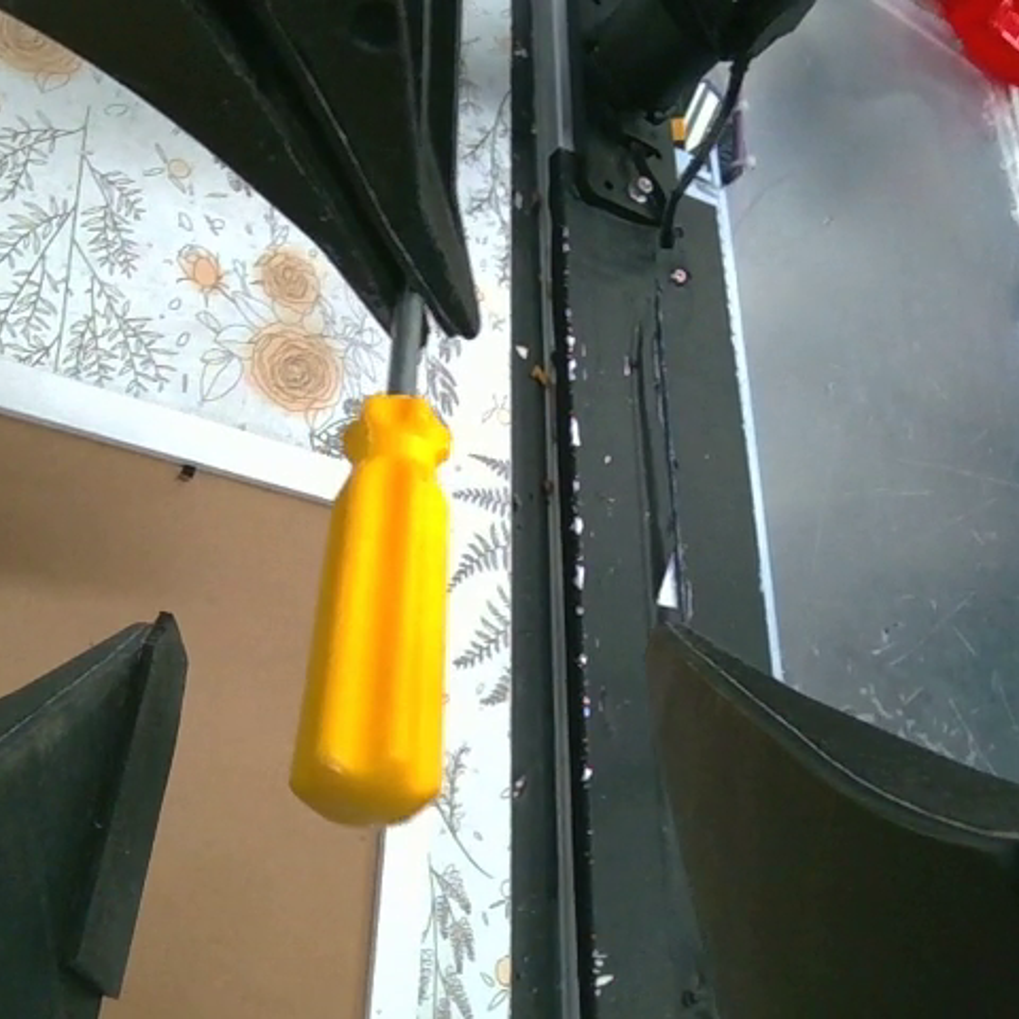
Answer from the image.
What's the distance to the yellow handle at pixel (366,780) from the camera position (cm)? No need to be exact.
10
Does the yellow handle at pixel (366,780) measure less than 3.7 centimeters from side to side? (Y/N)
Y
